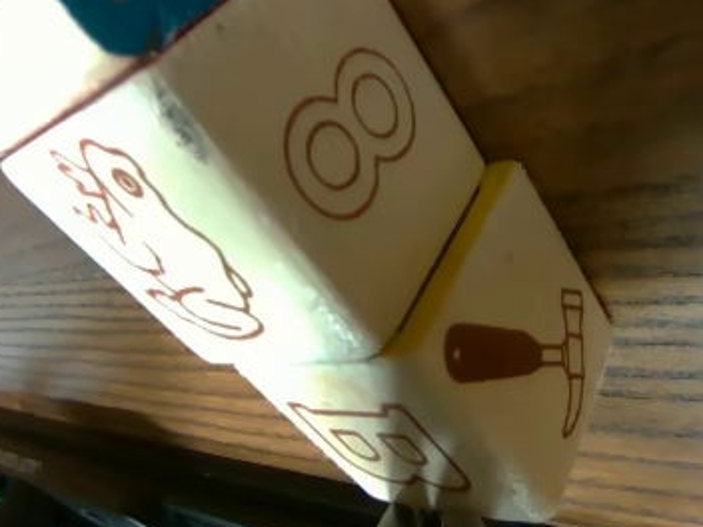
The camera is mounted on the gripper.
Could you tell me how far apart the blocks @ (304, 200) and the spot at pixel (444, 136) really are?

2 centimetres

How far off is the blocks @ (304, 200) from whoever took this picture?

6 centimetres

I'd like the distance from the camera to the spot at pixel (424, 50).

7 centimetres

Which of the spot at pixel (604, 170) and the spot at pixel (86, 298) is at the greater distance from the camera?

the spot at pixel (86, 298)

